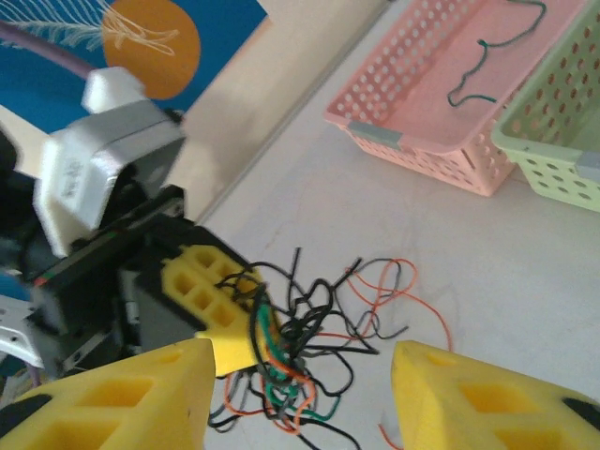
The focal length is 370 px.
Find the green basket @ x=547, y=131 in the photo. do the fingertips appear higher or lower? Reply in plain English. The fingertips are lower in the photo.
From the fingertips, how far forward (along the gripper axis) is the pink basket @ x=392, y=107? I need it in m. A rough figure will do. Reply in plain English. Looking down the gripper's axis, the fingertips are behind the pink basket @ x=392, y=107 by 0.43 meters.
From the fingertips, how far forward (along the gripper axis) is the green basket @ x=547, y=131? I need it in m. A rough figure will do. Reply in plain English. Looking down the gripper's axis, the fingertips are behind the green basket @ x=547, y=131 by 0.22 meters.
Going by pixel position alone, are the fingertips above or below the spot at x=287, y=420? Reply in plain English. In the picture, the fingertips are above the spot at x=287, y=420.
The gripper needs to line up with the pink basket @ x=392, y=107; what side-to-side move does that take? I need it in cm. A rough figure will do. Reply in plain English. Laterally, the pink basket @ x=392, y=107 lies away from the gripper tips by 12 centimeters right.
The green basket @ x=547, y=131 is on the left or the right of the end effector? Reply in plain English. Aligning the TCP with the green basket @ x=547, y=131 requires a shift to the right.
